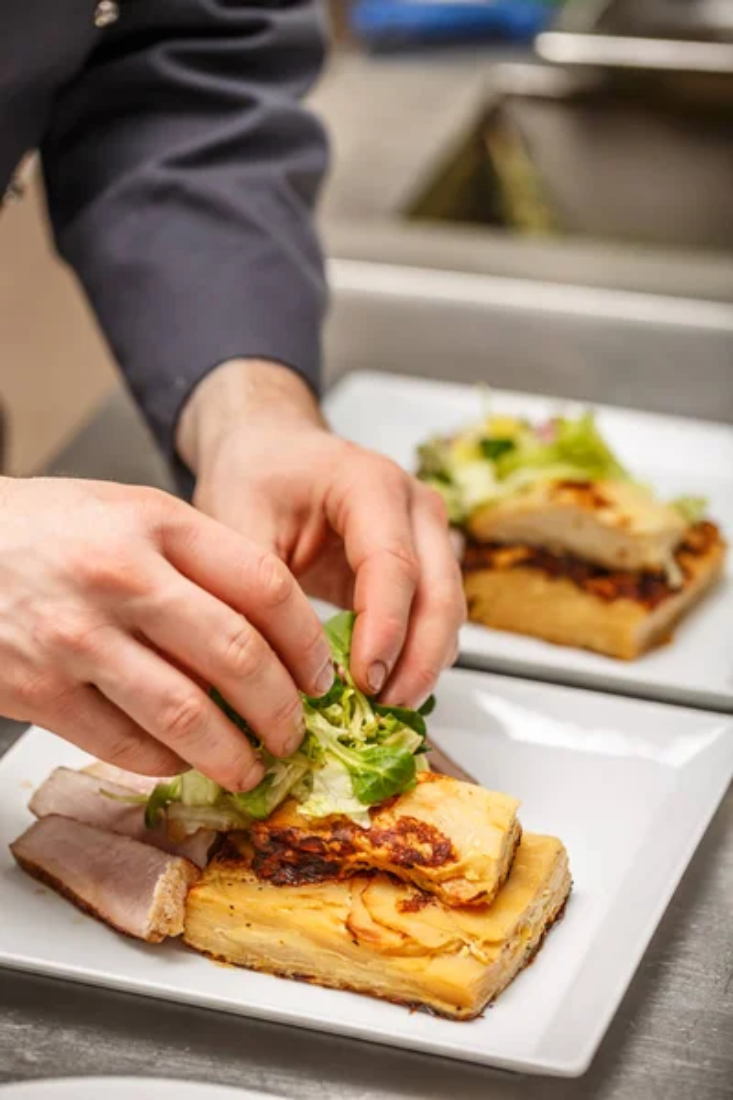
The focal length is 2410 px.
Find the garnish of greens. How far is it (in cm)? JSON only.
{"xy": [321, 767], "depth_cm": 83.0}
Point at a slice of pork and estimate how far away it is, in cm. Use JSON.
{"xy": [109, 875], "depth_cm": 82.3}
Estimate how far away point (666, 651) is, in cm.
101.7
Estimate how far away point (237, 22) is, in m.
1.115
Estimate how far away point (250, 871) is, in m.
0.827
